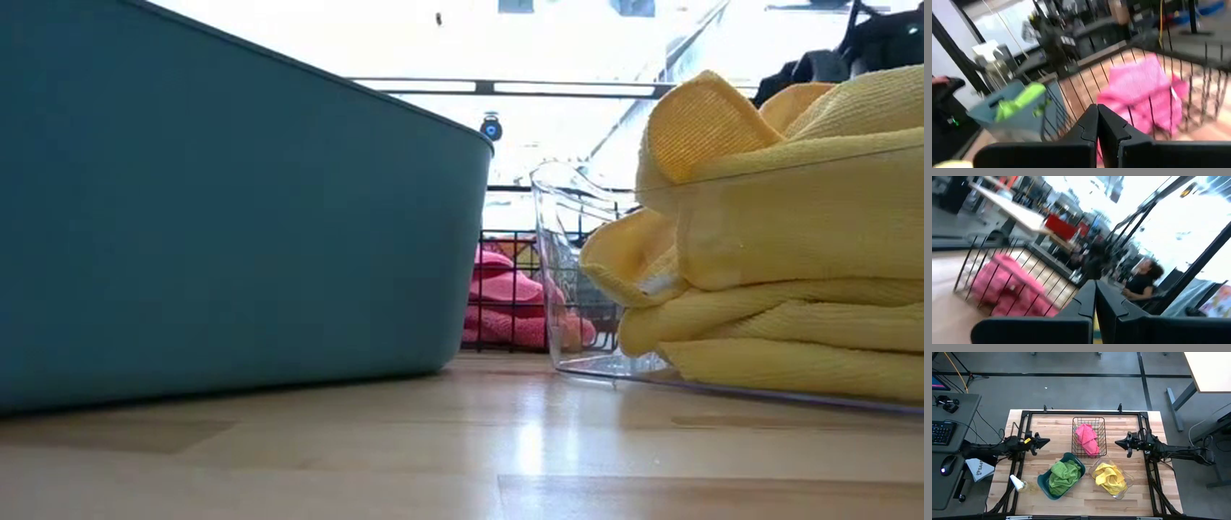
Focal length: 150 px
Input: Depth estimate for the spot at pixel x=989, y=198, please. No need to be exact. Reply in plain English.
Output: Roughly 1410mm.
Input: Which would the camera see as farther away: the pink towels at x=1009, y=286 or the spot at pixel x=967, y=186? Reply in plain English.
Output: The spot at pixel x=967, y=186 is deeper.
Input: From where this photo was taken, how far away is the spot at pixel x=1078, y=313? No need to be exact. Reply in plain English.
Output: Around 61mm.
